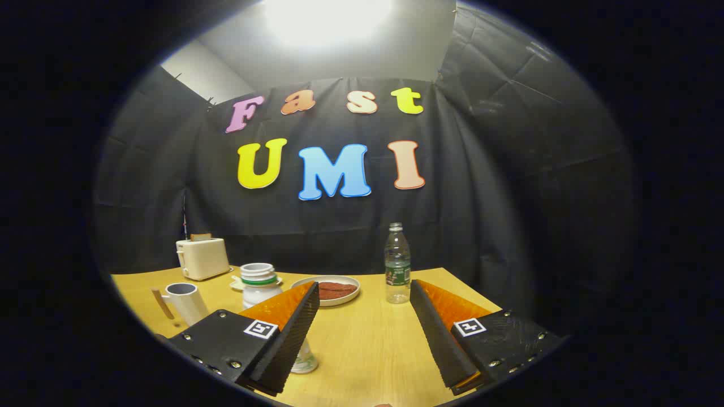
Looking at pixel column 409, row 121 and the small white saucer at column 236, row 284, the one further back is pixel column 409, row 121.
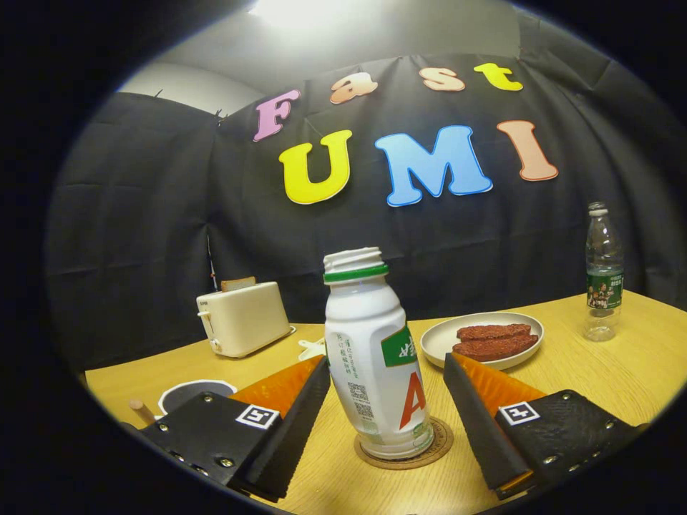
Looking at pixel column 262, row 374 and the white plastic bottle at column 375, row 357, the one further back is pixel column 262, row 374.
